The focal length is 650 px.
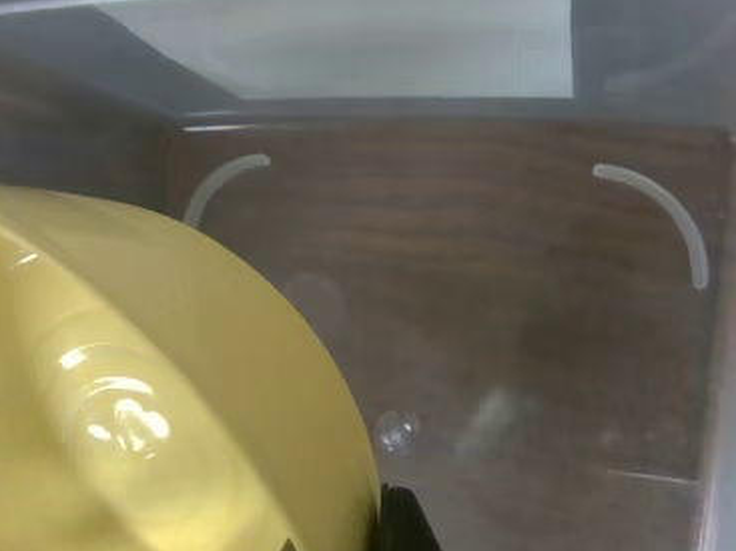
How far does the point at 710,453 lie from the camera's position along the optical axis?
0.161 m

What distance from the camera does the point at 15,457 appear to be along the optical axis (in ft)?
0.421

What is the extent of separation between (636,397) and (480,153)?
7.5 centimetres

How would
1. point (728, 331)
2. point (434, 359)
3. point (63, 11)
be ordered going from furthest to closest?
point (434, 359), point (728, 331), point (63, 11)

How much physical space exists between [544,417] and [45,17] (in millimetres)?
148

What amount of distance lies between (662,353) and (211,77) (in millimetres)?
130

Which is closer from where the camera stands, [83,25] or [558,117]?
[83,25]

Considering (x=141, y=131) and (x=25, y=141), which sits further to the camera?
(x=141, y=131)

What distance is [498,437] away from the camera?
0.583ft

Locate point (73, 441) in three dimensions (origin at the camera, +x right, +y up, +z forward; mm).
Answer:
(-60, -34, 129)

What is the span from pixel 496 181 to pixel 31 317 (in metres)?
0.116

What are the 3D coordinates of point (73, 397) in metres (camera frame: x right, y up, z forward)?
(-0.059, -0.025, 0.128)

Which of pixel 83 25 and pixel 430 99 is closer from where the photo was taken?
pixel 83 25

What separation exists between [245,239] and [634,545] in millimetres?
137

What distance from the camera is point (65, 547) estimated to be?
128mm

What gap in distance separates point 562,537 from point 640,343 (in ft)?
0.184

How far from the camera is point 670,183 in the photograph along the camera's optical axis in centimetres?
16.1

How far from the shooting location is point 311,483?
0.077 metres

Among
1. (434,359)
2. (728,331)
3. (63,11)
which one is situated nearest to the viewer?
(63,11)

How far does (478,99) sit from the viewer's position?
0.545 ft

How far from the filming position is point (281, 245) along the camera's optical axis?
0.195m

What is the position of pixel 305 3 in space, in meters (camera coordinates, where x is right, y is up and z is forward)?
(-0.010, 0.044, 0.105)

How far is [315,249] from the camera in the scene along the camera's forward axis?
192 millimetres
